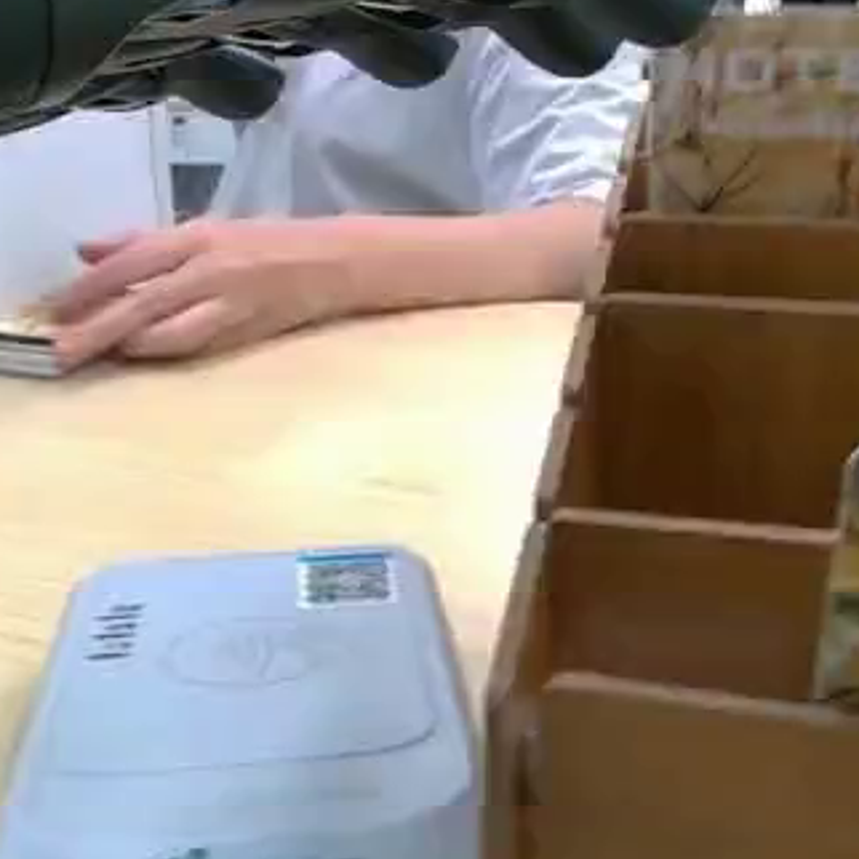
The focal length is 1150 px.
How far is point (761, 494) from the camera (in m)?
0.201
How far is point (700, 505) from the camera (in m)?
0.204
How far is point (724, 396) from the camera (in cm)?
19.9
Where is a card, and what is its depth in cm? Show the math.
Pixel: (790, 129)
Edges: (793, 215), (802, 10)
Size in the image = sqrt((802 - 793)**2 + (215 - 10)**2) = 205 px
Physical size ~ 3.8 cm
Depth = focal length * physical size / size in the image = 1150 * 3.8 / 205 = 21.3 cm
